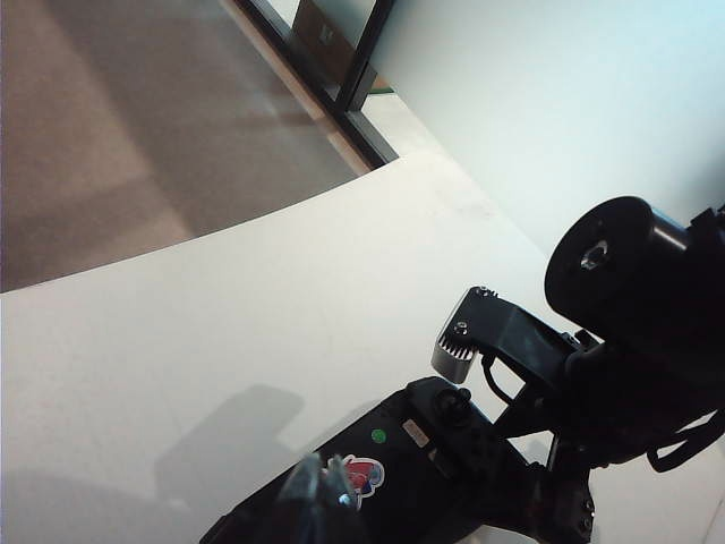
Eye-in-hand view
Between the surface at (435, 67) and the surface at (480, 271), the nearer to the camera turns out to be the surface at (480, 271).
The distance from the surface at (69, 187) to the surface at (312, 61) is 1.0 m.
In camera coordinates, the surface at (69, 187) has a depth of 1.3 m.
Looking through the camera, the surface at (160, 194) is about 1.4 m away.
